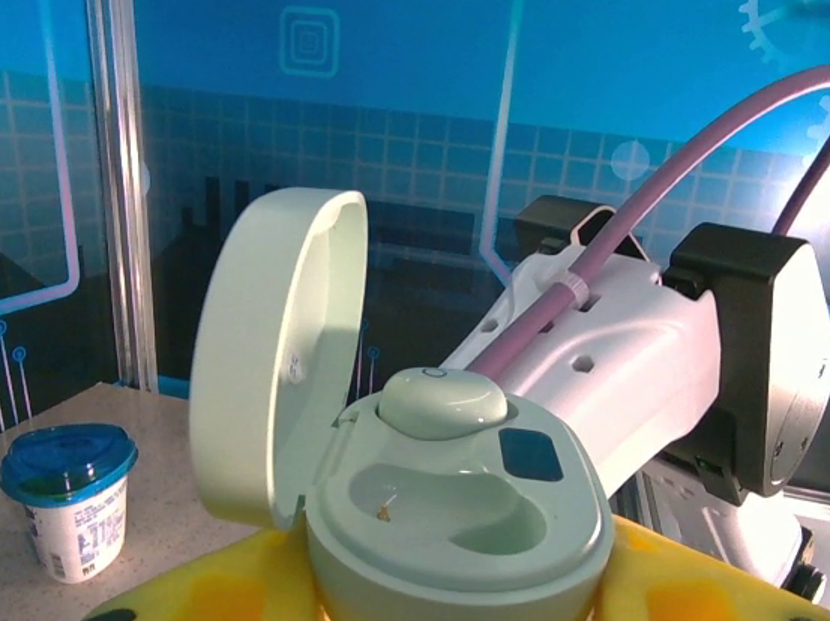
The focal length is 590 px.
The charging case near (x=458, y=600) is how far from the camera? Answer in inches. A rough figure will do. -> 3
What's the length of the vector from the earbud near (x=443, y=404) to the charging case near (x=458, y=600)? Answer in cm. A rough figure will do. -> 3
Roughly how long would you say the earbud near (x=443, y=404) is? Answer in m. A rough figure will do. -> 0.02
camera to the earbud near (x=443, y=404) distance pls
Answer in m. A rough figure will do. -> 0.09
